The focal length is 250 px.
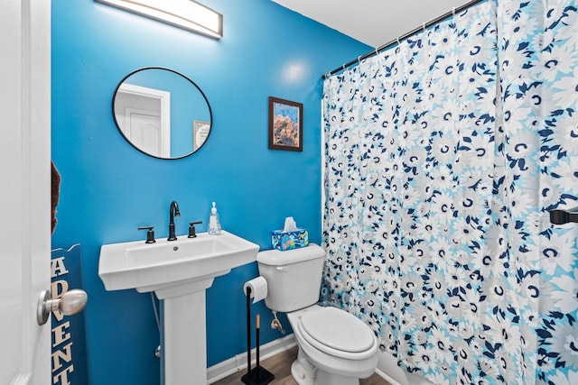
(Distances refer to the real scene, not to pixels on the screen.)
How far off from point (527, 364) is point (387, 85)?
1479mm

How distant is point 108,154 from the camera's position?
1285mm

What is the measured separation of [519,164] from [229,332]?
178 cm

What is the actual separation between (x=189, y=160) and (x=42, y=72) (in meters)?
1.00

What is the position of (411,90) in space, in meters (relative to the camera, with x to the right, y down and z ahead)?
(0.69, -0.57, 1.42)

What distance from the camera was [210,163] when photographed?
1.57 m

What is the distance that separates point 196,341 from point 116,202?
0.81m

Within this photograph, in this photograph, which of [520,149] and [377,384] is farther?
[377,384]

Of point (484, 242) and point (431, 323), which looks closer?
point (484, 242)

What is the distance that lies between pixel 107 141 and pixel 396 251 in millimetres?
1687

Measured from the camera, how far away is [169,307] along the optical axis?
46.3 inches

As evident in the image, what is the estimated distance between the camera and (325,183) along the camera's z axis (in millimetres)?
2092

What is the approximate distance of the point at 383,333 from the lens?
160cm

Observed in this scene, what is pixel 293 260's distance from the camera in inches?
64.4

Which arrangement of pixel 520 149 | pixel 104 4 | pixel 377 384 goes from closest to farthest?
pixel 520 149, pixel 104 4, pixel 377 384

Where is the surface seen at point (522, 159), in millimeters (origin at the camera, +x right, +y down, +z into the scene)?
(920, -132, 1000)

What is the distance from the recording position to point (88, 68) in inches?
48.4

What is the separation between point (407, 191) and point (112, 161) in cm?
159

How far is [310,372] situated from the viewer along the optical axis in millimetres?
1558

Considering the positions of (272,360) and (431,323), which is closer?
(431,323)

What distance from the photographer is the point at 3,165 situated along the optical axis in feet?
1.06

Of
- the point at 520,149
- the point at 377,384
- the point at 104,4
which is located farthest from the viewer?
the point at 377,384

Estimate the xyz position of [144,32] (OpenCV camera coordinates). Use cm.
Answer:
(-78, -86, 136)
